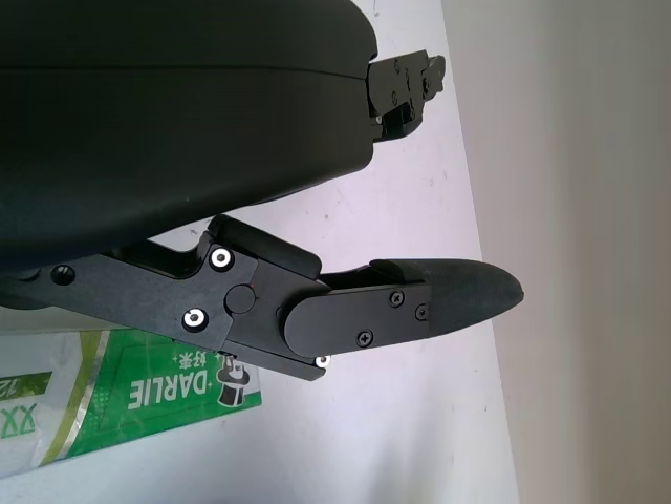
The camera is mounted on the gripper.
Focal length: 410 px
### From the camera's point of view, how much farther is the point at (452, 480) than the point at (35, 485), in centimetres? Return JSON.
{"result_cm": 19.6}

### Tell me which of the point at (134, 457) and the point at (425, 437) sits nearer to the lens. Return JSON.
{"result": "point at (134, 457)"}

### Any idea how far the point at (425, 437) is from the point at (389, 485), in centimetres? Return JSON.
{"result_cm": 5.0}

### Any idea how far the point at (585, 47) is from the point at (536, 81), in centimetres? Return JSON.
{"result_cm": 4.1}

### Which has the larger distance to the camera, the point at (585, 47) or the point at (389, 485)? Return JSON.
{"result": "point at (585, 47)"}

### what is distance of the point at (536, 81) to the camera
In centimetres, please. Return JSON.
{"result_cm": 34.9}

